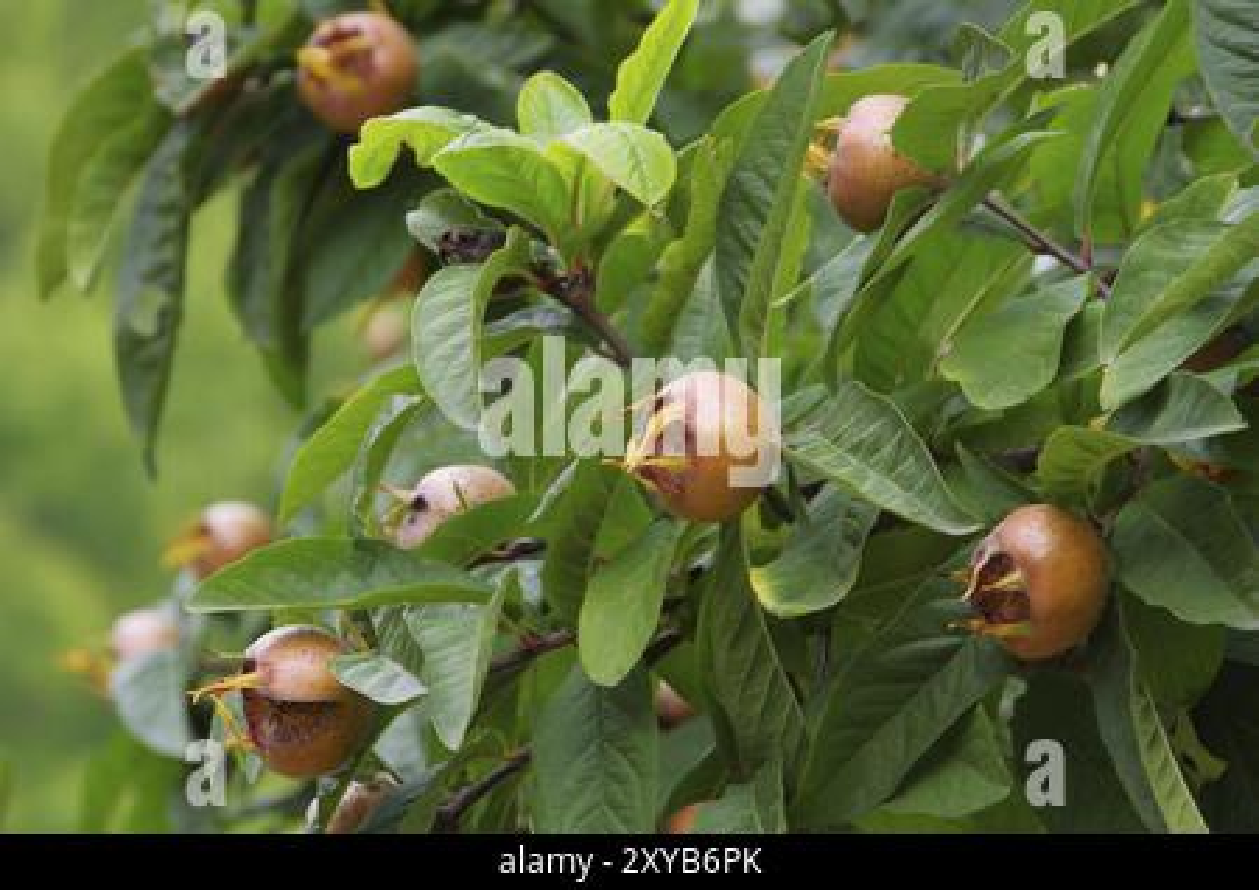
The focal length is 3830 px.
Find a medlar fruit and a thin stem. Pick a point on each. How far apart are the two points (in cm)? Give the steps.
Medlar fruit: at (297, 703), depth ≈ 87.0 cm
Thin stem: at (1042, 242), depth ≈ 90.0 cm
Offset across the image ≈ 20.3 cm
Depth offset = 90.0 - 87.0 = 3.0 cm
Total distance = √(offset across the image² + depth offset²) = √(20.3² + 3.0²) = 20.5 cm
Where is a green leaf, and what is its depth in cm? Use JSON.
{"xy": [152, 289], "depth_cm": 122.6}
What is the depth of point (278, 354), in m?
1.265
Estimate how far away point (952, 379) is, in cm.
87.0
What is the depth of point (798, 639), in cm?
89.2
